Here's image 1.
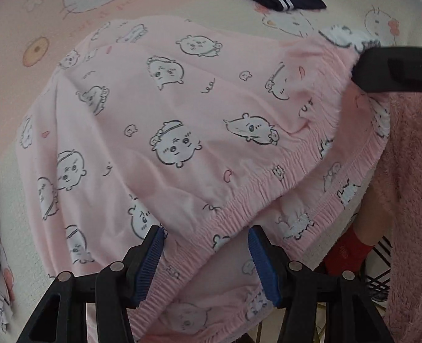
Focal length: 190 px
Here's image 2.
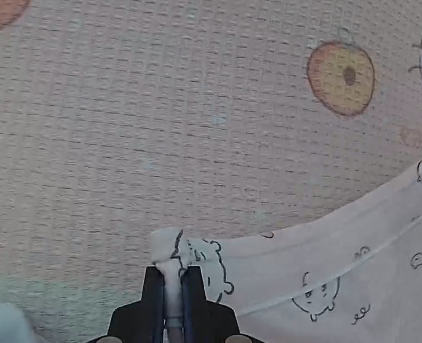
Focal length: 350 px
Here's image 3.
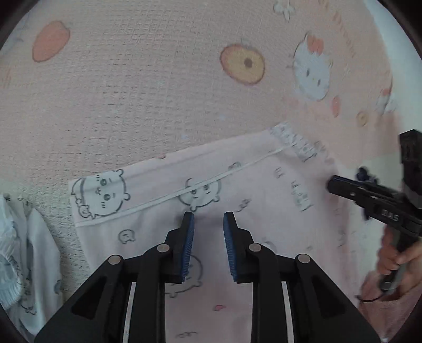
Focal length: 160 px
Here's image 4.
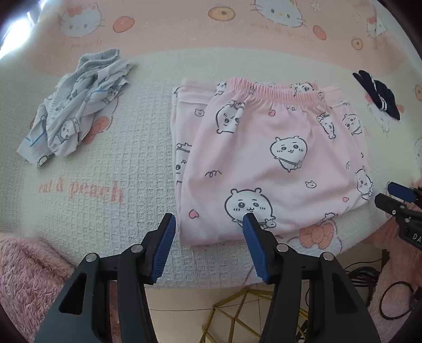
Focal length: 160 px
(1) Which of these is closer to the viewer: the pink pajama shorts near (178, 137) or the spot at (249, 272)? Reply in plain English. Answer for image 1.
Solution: The spot at (249, 272) is the nearer one.
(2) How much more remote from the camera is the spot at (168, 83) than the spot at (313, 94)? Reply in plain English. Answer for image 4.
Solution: The spot at (168, 83) is farther by 3.5 centimeters.
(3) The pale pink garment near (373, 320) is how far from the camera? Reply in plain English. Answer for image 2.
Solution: I'd estimate 17.9 centimeters.
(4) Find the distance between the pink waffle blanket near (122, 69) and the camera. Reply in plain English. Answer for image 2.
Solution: Somewhere near 18.5 centimeters.
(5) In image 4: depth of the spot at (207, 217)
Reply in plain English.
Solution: Maybe 12.1 centimeters.
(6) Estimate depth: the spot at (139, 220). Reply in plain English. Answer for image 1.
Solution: Looks like 11.7 centimeters.
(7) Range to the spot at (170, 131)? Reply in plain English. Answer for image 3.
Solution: Around 13.1 centimeters.
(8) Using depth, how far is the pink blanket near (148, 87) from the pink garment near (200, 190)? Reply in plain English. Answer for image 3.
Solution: Estimated: 9.9 centimeters.
